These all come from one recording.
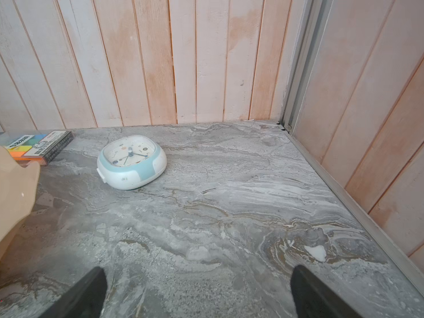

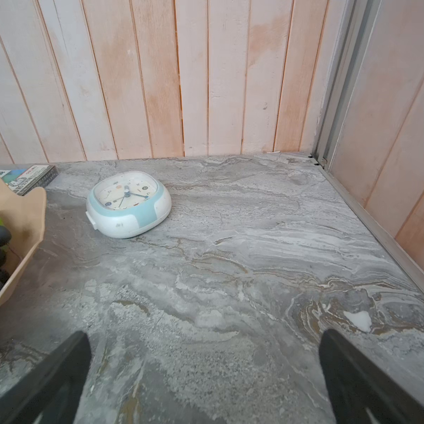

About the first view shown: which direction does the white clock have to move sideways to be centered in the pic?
Right
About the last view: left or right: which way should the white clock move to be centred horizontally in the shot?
Right
